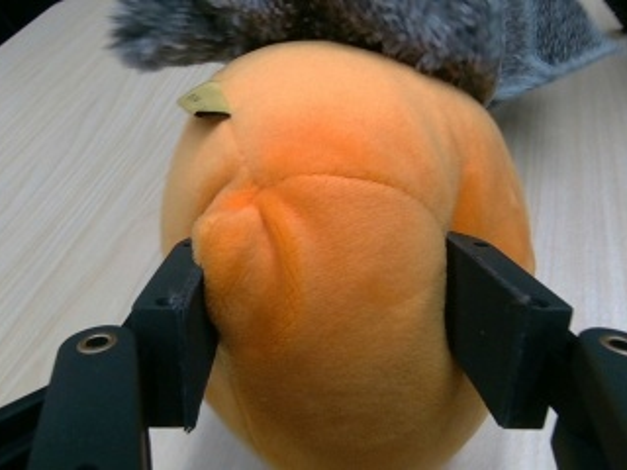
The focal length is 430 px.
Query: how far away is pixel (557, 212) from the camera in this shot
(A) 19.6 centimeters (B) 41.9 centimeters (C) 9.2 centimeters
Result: (A) 19.6 centimeters
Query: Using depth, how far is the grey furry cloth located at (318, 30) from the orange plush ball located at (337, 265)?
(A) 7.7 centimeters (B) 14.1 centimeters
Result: (A) 7.7 centimeters
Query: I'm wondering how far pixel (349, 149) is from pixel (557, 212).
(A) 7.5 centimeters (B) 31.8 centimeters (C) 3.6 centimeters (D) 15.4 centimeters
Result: (D) 15.4 centimeters
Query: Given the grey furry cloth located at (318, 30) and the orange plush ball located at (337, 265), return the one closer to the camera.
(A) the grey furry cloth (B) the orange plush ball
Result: (B) the orange plush ball
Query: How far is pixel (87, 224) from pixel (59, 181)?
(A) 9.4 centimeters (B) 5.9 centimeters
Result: (B) 5.9 centimeters
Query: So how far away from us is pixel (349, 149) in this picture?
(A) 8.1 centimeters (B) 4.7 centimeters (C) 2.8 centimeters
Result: (A) 8.1 centimeters
